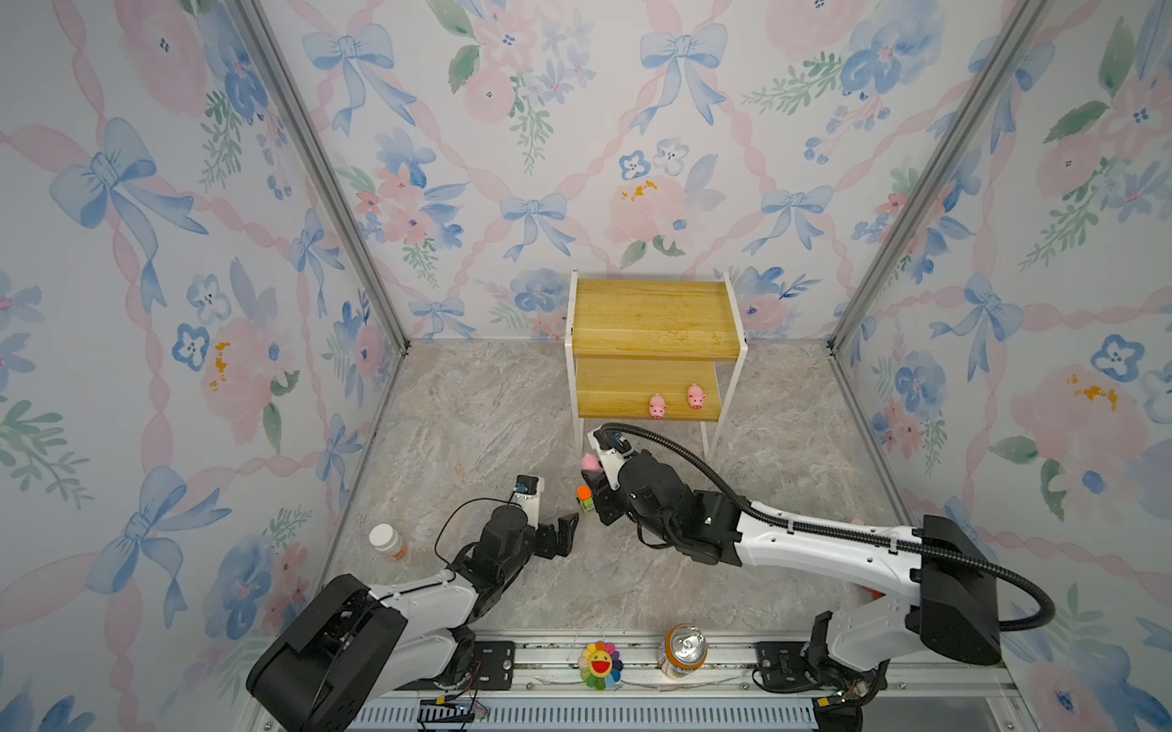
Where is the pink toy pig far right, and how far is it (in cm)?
(696, 394), 88.3 cm
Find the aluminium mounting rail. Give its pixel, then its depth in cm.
(564, 681), 74.7 cm
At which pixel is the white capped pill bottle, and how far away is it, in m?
(384, 537), 0.819 m
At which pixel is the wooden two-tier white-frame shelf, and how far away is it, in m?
(641, 349), 0.759 m
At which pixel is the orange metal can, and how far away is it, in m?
(683, 648), 0.676 m
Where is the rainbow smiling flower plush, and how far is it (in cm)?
(601, 664), 75.3 cm
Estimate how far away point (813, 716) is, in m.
0.718
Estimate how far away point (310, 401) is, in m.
0.887
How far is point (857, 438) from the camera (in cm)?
104.6
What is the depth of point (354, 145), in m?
0.871
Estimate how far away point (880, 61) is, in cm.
76.7
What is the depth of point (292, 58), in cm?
76.1
